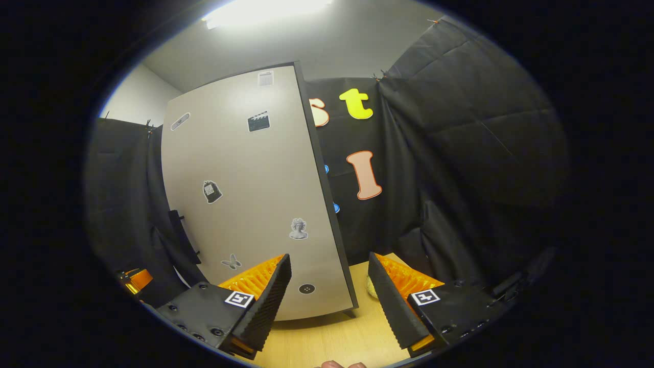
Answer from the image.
**Which sits further from the lens, the point at <310, 188> or the point at <378, 77>?
A) the point at <310, 188> B) the point at <378, 77>**
B) the point at <378, 77>

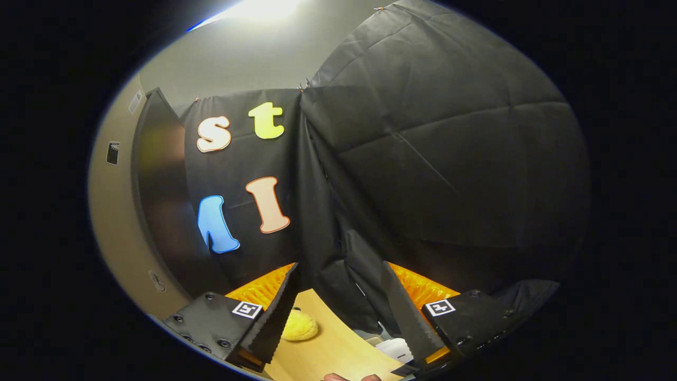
**Which sits further from the lens, the point at <321, 197> or the point at <452, 264>?
A) the point at <321, 197> B) the point at <452, 264>**
A) the point at <321, 197>

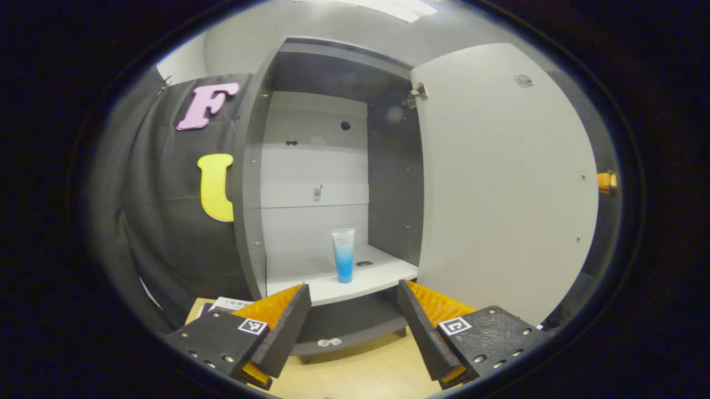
**Which sits further from the lens, the point at <404, 78> or the point at <346, 293>?
A) the point at <404, 78> B) the point at <346, 293>**
A) the point at <404, 78>

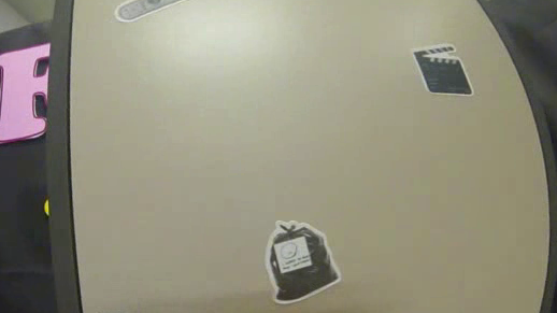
**Which sits further from the lens, the point at <227, 11> or the point at <258, 284>?
A) the point at <258, 284> B) the point at <227, 11>**
B) the point at <227, 11>

